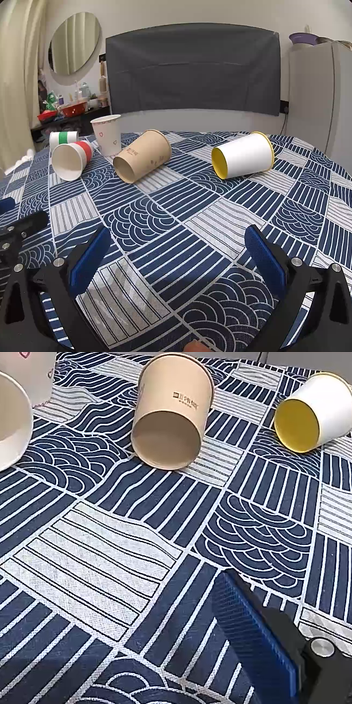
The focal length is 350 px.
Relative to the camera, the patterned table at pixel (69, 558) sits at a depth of 17.8 cm.
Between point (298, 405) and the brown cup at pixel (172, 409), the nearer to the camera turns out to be the brown cup at pixel (172, 409).
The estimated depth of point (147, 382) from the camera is 25.4 cm.
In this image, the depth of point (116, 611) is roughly 16.2 cm.
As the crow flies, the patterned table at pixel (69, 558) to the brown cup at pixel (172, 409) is 11.9 cm.
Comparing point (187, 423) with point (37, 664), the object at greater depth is point (187, 423).
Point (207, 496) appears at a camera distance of 24.6 cm.
